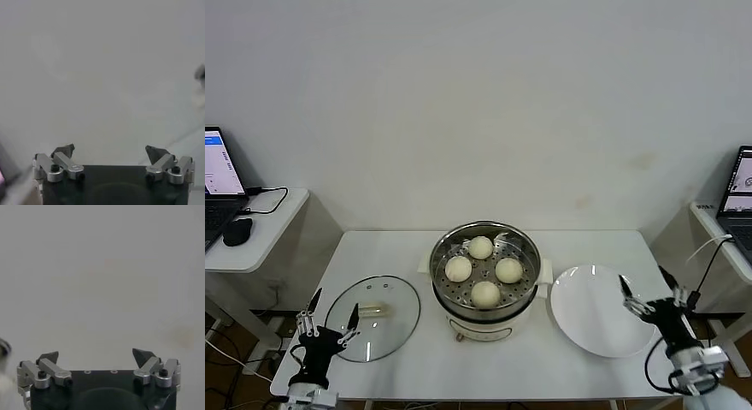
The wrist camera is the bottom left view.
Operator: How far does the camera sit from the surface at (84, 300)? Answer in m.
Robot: About 0.592 meters.
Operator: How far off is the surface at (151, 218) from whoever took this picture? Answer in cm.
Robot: About 57.6 centimeters.
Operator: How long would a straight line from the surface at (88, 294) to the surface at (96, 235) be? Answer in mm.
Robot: About 194 millimeters.
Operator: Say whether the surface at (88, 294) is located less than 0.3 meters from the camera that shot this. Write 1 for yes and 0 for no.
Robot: 0
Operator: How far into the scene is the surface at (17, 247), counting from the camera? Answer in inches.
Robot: About 24.3 inches.
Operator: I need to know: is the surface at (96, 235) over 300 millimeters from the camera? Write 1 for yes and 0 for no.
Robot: 1
